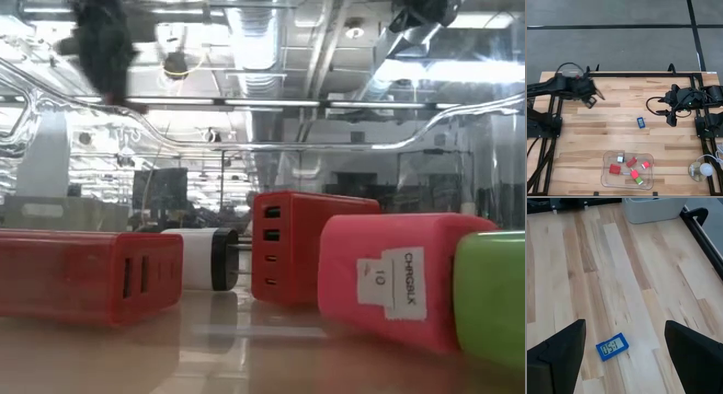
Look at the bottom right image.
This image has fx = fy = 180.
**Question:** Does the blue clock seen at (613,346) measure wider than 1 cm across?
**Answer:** yes

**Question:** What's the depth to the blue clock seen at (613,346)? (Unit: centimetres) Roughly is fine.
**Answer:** ~37 cm

